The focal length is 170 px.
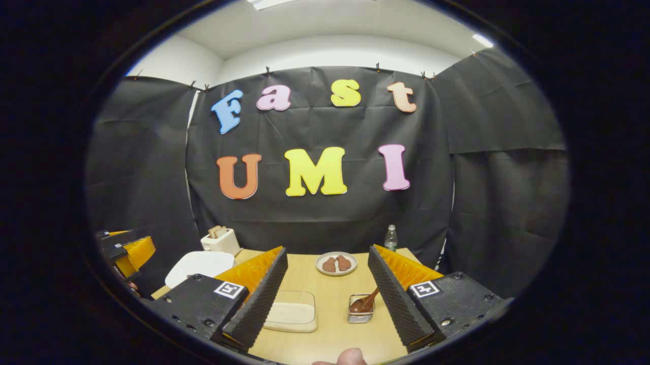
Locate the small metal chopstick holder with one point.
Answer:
(360,316)

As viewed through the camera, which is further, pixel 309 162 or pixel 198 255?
pixel 309 162

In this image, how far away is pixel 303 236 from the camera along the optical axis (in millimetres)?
936

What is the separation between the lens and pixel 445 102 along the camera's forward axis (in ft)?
2.893

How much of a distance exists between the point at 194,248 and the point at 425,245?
1.525 meters

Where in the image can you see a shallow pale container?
[292, 313]

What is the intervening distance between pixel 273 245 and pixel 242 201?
369 mm

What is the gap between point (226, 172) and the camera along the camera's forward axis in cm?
90.3

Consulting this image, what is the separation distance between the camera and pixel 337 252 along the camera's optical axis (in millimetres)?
810

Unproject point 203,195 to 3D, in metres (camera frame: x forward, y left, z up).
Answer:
(0.851, 0.795, -0.074)

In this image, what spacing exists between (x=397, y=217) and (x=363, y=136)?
1.993 feet

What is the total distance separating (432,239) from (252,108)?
5.248 feet

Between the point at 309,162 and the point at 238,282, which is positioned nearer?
the point at 238,282

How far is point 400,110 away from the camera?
98.7 cm

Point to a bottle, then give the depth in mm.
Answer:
[390,238], 667 mm

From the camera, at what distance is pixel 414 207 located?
0.925 metres

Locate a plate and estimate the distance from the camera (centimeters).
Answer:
(335, 263), 71.9 centimeters

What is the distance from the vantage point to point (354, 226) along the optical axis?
3.063 ft

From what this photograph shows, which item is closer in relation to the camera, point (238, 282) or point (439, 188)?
point (238, 282)

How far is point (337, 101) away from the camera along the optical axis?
985 mm

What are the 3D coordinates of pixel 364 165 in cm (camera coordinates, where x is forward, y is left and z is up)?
(96.4, -23.2, 13.5)
